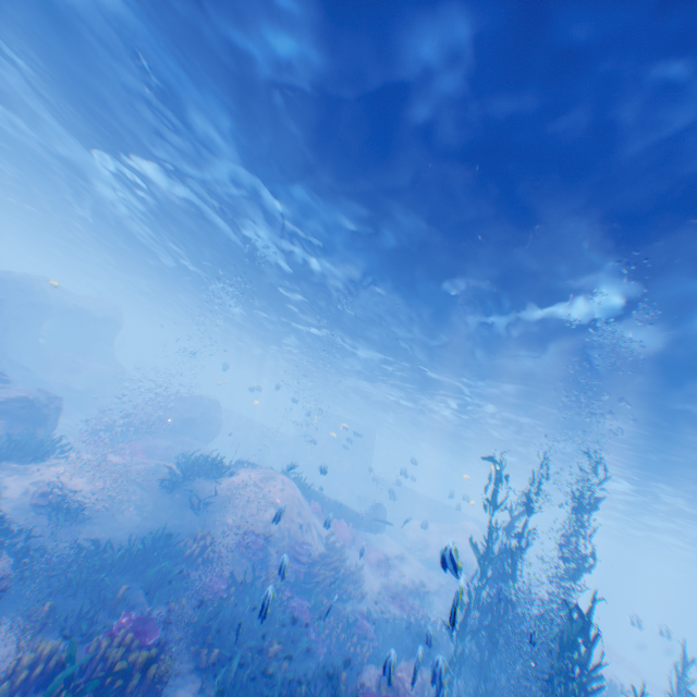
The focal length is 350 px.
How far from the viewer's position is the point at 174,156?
13008 millimetres

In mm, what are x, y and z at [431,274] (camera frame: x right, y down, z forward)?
(3056, -2696, 12781)

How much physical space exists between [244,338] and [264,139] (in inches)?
1096

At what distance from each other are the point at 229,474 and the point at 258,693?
919cm

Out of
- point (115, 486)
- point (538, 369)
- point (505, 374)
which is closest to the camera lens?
point (115, 486)

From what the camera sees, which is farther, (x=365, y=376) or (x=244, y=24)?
(x=365, y=376)

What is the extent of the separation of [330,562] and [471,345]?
11304 mm

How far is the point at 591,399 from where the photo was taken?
16.0 meters

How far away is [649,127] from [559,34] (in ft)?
7.66

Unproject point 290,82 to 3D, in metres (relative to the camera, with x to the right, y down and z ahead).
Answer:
(-1.39, -6.38, 8.34)

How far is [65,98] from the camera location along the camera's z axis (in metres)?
12.7

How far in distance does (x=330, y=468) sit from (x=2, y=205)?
39228mm

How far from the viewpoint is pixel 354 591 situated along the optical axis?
49.8 feet

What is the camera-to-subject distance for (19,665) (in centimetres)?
573

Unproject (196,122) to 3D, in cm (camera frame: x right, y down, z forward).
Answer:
(-476, -708, 1092)

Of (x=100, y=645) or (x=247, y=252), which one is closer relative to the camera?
(x=100, y=645)

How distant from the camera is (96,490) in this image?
12.2 metres

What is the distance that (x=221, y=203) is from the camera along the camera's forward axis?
1455cm

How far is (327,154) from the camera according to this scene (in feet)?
32.2

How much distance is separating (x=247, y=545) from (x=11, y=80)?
63.6 ft

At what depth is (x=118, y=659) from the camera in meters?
6.49

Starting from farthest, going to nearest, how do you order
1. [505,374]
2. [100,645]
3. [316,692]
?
[505,374]
[316,692]
[100,645]

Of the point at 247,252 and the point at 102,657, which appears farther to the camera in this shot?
the point at 247,252
